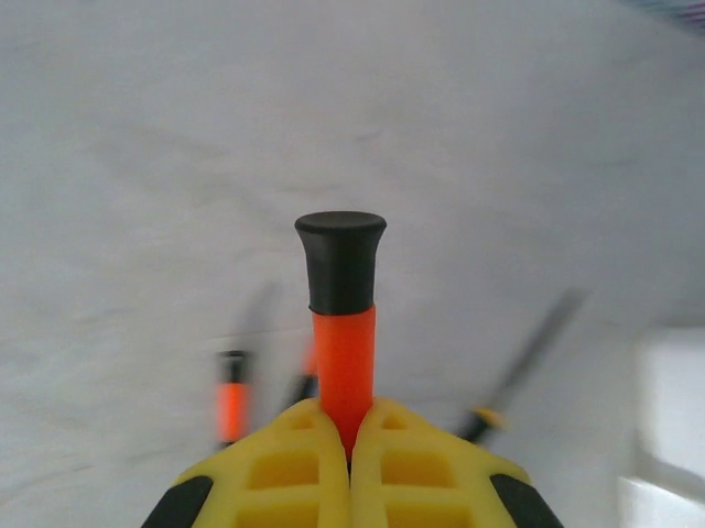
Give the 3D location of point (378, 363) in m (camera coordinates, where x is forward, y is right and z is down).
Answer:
(0.271, 0.020, 0.061)

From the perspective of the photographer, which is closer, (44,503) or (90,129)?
(44,503)

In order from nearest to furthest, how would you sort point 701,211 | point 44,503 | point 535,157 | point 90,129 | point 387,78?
point 44,503 < point 90,129 < point 387,78 < point 535,157 < point 701,211

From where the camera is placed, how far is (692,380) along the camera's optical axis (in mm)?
273

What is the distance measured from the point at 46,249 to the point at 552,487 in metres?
0.347

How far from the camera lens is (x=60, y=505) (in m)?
0.223

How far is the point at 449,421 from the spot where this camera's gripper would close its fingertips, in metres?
0.207

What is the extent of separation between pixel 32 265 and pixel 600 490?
38.6cm

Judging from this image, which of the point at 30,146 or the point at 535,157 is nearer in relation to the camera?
the point at 30,146

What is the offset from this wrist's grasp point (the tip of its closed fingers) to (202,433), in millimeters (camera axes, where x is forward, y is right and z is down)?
(150, -82, 60)

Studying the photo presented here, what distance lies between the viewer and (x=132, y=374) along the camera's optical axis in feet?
0.781

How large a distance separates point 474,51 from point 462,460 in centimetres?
32.2

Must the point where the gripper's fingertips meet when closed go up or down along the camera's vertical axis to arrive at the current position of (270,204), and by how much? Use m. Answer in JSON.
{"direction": "up", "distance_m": 0.073}

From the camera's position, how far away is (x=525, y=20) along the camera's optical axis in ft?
1.085

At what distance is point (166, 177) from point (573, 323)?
0.949 ft

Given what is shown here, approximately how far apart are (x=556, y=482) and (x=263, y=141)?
0.977ft

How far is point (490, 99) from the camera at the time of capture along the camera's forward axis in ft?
1.030

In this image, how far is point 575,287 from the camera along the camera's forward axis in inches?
12.27

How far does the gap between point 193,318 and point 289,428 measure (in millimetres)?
188

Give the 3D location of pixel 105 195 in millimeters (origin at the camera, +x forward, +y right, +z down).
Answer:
(246, -138, -40)

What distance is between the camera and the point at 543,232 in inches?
12.24

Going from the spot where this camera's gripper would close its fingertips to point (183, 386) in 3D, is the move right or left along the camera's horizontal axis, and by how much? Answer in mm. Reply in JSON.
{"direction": "left", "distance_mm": 93}

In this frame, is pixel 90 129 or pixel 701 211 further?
pixel 701 211

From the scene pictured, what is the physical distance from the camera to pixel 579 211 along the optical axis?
320 millimetres

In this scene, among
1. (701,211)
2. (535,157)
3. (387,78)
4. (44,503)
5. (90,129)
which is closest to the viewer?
(44,503)

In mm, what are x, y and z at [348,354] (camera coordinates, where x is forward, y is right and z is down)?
(78, 0, 16)

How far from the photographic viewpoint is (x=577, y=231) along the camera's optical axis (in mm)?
318
